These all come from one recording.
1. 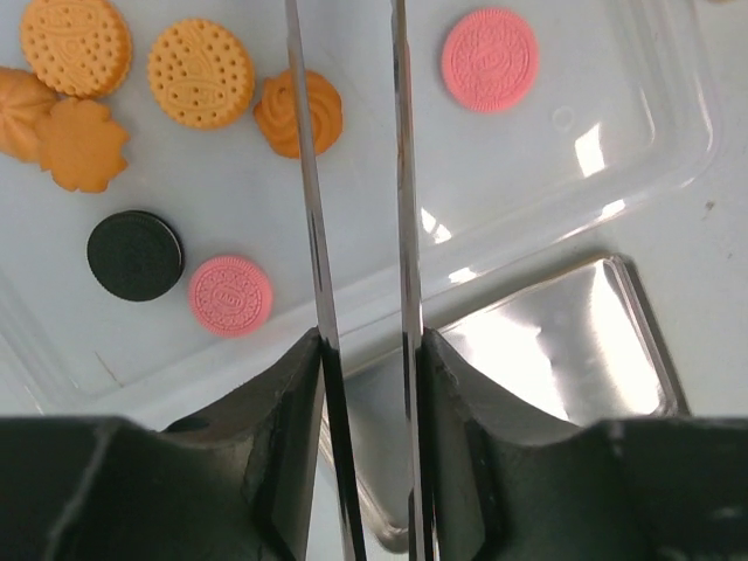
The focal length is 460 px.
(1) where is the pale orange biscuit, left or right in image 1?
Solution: Left.
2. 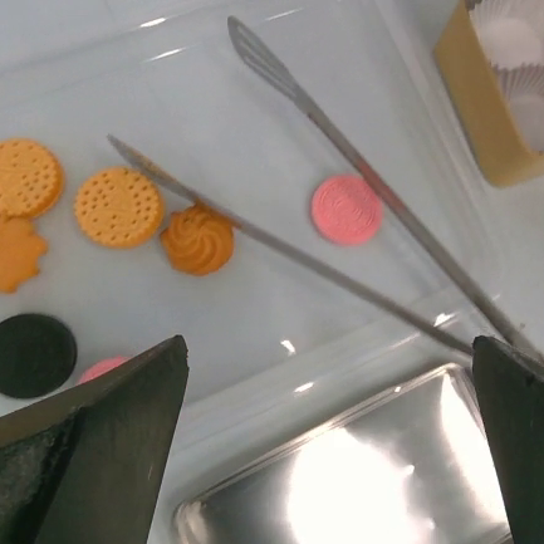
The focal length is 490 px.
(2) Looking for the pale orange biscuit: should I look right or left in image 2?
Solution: Left.
